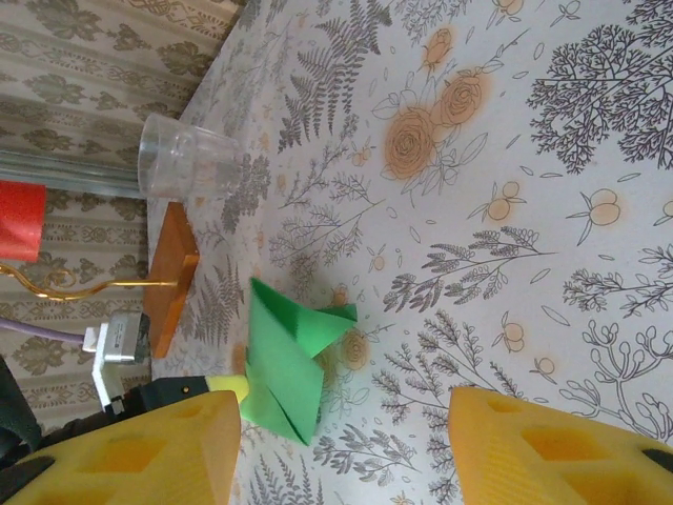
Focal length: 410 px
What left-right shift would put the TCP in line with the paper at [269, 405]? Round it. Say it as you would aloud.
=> Left by six centimetres
